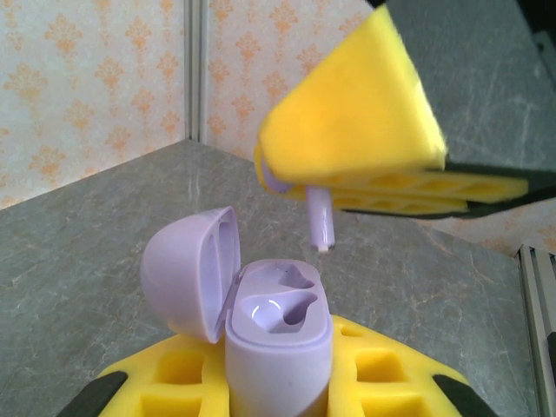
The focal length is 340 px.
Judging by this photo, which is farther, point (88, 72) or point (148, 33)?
point (148, 33)

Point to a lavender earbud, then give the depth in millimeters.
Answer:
[320, 217], 78 millimeters

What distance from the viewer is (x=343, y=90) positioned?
2.80 inches

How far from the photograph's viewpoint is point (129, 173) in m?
0.634

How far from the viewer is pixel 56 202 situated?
1.734ft

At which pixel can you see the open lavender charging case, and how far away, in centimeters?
[278,343], 5.5 centimeters

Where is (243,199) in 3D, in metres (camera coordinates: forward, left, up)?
(0.607, 0.053, 0.018)

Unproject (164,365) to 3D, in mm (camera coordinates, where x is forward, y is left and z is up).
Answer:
(67, 21, -31)

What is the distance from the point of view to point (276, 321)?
0.228ft

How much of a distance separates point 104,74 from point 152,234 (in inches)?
12.57

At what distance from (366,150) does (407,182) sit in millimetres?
14

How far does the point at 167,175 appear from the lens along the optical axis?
25.43 inches

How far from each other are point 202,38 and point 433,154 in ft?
2.518

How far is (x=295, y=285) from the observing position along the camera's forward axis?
8.1cm

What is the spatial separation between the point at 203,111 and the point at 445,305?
642 millimetres

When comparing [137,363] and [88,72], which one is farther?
[88,72]

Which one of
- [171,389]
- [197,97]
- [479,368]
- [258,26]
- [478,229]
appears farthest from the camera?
[197,97]

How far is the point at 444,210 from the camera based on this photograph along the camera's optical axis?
105mm

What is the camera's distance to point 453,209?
0.104 m
